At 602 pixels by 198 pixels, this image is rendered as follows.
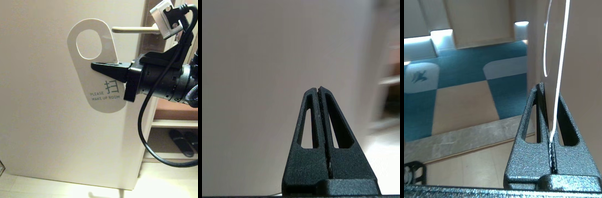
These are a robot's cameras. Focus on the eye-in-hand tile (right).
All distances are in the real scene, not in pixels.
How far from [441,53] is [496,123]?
6.063 ft

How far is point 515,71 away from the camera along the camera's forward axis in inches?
84.04

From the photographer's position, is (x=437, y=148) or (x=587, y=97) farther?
(x=437, y=148)

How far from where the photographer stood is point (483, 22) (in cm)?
278.1

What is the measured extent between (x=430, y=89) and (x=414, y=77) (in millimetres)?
402

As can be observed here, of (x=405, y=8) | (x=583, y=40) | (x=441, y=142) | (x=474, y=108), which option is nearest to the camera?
(x=583, y=40)

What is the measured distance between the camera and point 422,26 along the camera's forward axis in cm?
249.4

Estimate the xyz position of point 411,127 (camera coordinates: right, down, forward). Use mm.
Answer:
(-726, 229, 1528)

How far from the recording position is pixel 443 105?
1.72 meters

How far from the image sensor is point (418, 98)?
6.113 ft

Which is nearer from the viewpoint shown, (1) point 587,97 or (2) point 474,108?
(1) point 587,97

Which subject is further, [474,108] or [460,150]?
[474,108]

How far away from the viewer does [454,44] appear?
281.4 cm

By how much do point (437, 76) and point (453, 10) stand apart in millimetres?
1061

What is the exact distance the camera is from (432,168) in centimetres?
119.6

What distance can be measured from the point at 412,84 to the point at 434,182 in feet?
4.34

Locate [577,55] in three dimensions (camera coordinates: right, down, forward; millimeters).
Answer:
(208, -122, 477)

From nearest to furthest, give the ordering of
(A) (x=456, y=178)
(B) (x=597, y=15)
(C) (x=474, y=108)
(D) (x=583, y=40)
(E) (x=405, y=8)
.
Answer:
(B) (x=597, y=15)
(D) (x=583, y=40)
(A) (x=456, y=178)
(C) (x=474, y=108)
(E) (x=405, y=8)

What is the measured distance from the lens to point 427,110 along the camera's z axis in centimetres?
168.5

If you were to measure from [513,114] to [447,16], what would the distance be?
1905 millimetres

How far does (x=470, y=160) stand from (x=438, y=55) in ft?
6.60

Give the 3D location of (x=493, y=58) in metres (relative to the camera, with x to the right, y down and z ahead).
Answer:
(-0.125, -0.568, 2.508)

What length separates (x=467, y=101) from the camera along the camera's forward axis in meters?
1.75
